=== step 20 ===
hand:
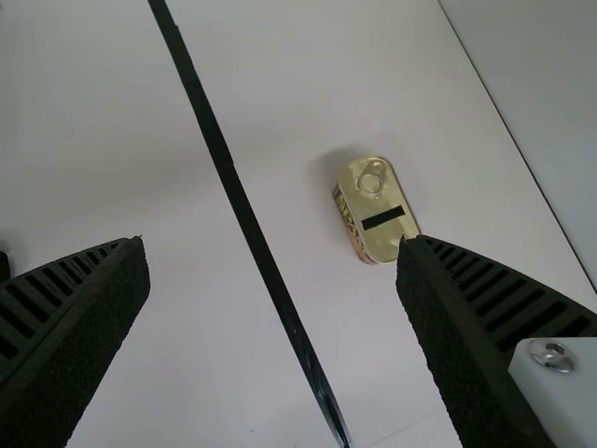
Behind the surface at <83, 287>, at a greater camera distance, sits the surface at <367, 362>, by 27.5 centimeters.
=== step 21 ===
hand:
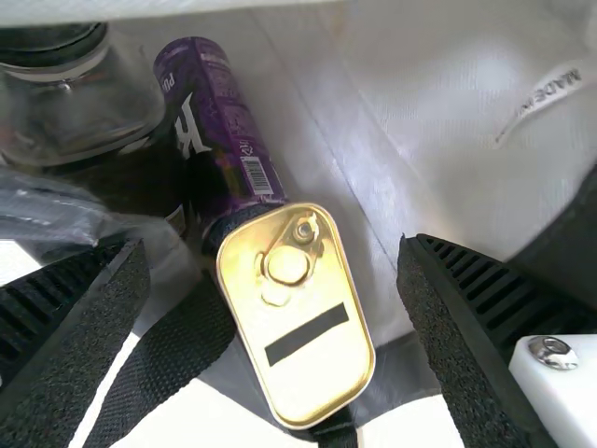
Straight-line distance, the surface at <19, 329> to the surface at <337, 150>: 17.0 centimeters.
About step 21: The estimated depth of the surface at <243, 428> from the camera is 20.0 centimeters.
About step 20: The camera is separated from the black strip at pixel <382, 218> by 34.1 centimeters.
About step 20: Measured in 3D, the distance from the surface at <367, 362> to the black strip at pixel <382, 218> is 14.4 centimeters.
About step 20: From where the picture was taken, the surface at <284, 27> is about 42.0 centimeters away.
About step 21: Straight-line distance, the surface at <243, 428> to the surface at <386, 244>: 12.8 centimeters.
